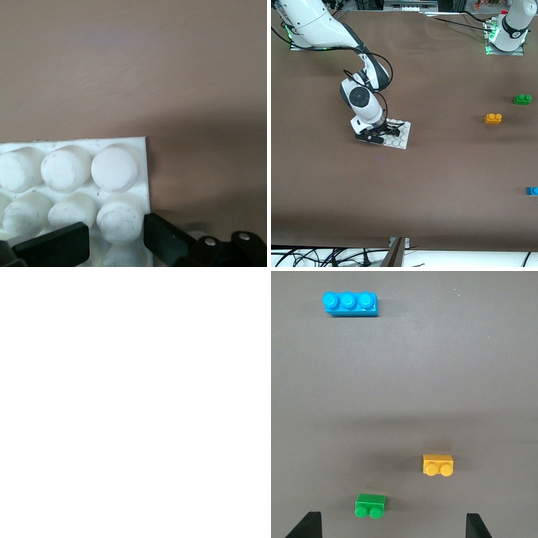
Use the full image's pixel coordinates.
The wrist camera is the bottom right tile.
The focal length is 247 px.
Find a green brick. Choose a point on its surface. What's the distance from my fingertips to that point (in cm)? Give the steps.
Where the fingertips would meet: at (395, 519), depth ≈ 16.4 cm
Green brick: at (371, 506), depth ≈ 54.1 cm
Forward = object depth − fingertip depth = 54.1 − 16.4 = 37.7 cm
Right of the fingertips ≈ -7.6 cm
Down from the fingertips ≈ 11.4 cm
Total distance = √(forward² + right² + down²) = √(37.7² + (-7.6)² + 11.4²) = 40.1 cm
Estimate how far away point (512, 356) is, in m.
0.506
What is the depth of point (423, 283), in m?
0.475
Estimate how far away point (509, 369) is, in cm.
51.3
